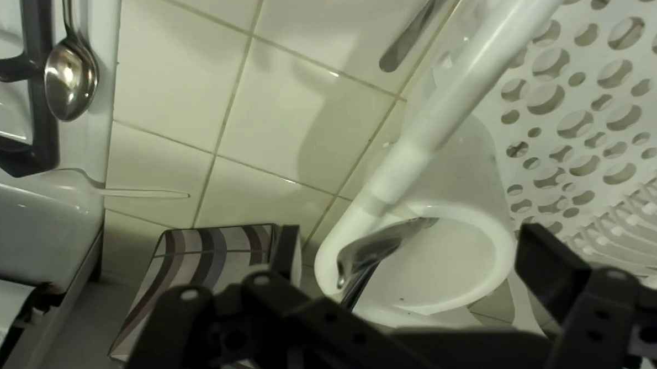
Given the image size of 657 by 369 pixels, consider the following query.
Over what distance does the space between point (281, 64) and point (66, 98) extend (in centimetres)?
15.8

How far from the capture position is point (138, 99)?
30.9cm

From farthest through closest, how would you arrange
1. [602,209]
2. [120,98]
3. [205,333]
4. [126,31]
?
[602,209] > [120,98] > [126,31] > [205,333]

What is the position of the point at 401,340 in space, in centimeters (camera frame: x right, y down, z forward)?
(1.6, 3.4, 8.7)

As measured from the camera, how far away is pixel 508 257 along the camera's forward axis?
249 mm

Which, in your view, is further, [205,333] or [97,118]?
[97,118]

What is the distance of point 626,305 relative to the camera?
0.094 m

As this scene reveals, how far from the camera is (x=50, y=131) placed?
34.4 centimetres

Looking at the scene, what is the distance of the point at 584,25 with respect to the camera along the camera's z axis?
24.2 centimetres

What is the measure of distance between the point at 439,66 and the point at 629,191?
21.0cm

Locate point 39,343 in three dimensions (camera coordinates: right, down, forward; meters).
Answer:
(-0.246, 0.136, 0.349)

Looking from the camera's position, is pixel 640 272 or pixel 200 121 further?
pixel 640 272

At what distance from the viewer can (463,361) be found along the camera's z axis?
0.085m

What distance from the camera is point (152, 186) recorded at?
370mm

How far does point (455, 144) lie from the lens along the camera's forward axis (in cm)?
27.4

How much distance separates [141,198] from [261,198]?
113mm

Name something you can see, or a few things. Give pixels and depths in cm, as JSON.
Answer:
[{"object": "white utensil cup", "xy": [501, 240], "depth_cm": 24.1}]

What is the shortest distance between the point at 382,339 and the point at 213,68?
252 mm
